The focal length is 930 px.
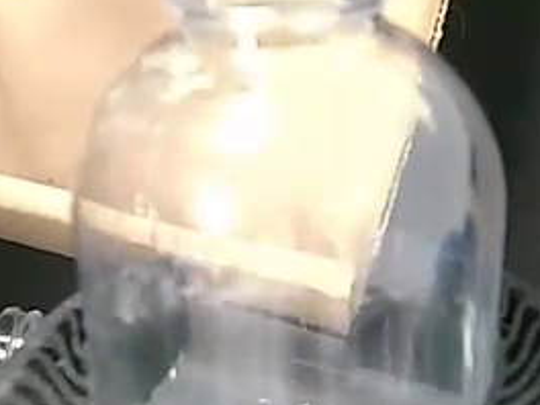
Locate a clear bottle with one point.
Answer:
(285, 193)

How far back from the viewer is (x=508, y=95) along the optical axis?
0.233 m

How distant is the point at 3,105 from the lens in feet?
0.807

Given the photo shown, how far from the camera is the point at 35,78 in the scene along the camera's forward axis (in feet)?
0.814

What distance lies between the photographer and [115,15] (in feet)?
0.831

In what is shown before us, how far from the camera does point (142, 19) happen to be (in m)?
0.252

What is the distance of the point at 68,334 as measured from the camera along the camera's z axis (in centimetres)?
11.4
